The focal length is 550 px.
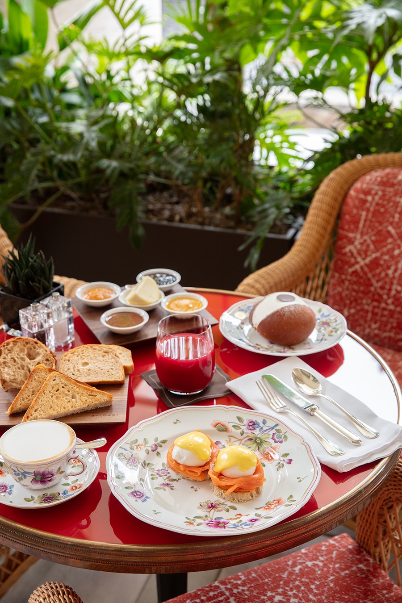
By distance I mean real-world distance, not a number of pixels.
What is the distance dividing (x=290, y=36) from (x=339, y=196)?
0.82 meters

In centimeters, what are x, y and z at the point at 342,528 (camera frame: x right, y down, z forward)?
(48, 77, 187)

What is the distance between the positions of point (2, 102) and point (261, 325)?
2091 mm

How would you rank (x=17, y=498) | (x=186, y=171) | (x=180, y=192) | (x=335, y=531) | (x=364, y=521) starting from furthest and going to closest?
(x=180, y=192) > (x=186, y=171) > (x=335, y=531) > (x=364, y=521) > (x=17, y=498)

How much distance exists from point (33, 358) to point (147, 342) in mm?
268

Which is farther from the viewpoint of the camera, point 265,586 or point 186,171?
point 186,171

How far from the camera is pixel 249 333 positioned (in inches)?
52.6

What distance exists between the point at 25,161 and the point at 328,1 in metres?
1.55

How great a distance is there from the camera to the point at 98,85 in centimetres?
289

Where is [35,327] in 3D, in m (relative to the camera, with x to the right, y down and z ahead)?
(-0.37, 0.06, 1.22)

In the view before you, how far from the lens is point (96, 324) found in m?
1.34

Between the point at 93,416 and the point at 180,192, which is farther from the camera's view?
the point at 180,192

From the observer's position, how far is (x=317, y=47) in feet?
8.41

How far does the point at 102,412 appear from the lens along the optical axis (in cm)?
101

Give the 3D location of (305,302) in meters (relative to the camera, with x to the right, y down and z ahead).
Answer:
(0.28, 0.00, 1.46)

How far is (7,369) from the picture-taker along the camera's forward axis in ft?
3.56

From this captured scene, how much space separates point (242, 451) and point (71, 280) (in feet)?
3.83

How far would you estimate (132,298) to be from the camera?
1387 mm

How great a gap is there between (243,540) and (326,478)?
7.8 inches

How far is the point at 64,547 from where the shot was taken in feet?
2.53

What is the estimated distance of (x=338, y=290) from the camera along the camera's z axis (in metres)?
1.97

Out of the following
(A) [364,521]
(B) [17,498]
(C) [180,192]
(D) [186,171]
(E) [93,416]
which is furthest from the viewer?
(C) [180,192]
